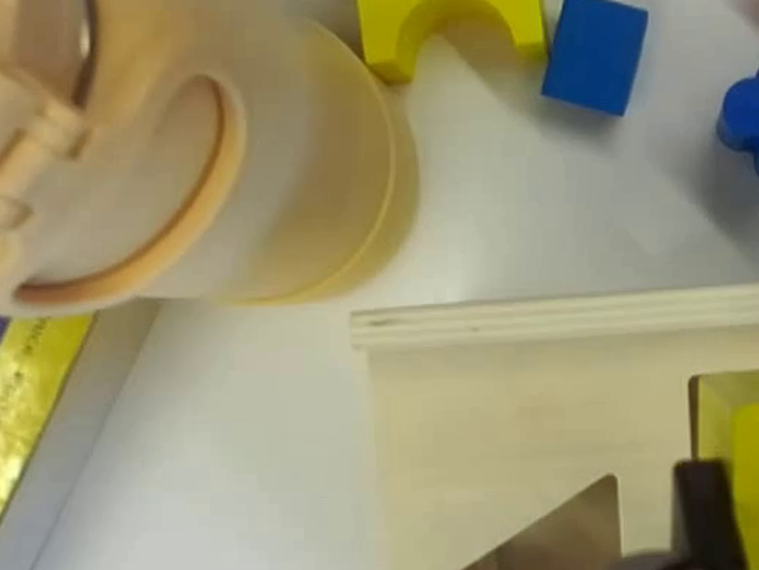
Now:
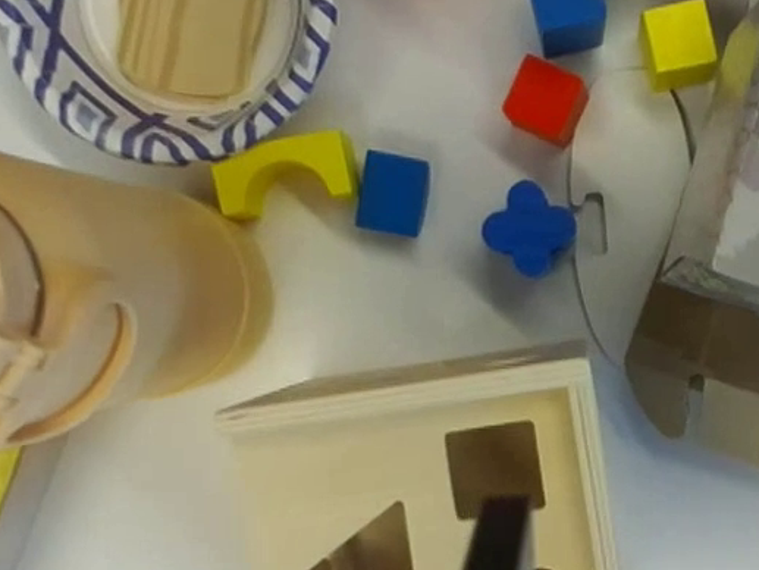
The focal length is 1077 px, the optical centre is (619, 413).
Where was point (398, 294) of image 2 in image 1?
[586, 199]
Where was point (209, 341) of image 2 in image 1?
[341, 220]
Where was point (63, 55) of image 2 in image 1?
out of view
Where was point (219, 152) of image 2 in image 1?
out of view
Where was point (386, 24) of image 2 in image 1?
out of view
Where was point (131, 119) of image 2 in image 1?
out of view
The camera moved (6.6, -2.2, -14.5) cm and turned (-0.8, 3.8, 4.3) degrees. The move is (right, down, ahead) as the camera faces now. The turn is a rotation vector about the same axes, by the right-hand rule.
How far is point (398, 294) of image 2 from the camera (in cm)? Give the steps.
In image 1: (586, 199)
Lens distortion: small
Corrected for the turn = (586, 199) rotated by (0.8, -3.8, -4.3) degrees = (497, 188)
Disparity in y = 188 - 294 = -106 px
Pixels from centre = 188 - 413 = -225 px
Depth = (focal length · move down - pixels from centre · move ahead) / disparity = (1077 · (-2.2) - (-225) · (-14.5)) / (-106) = (-2369.4 - 3262.5) / (-106) = -5631.9 / (-106) = 53.1 cm
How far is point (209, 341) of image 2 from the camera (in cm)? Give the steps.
In image 1: (341, 220)
Lens distortion: small
Corrected for the turn = (341, 220) rotated by (0.8, -3.8, -4.3) degrees = (248, 225)
Disparity in y = 225 - 341 = -116 px
Pixels from centre = 225 - 413 = -188 px
Depth = (focal length · move down - pixels from centre · move ahead) / disparity = (1077 · (-2.2) - (-188) · (-14.5)) / (-116) = (-2369.4 - 2726) / (-116) = -5095.4 / (-116) = 43.9 cm
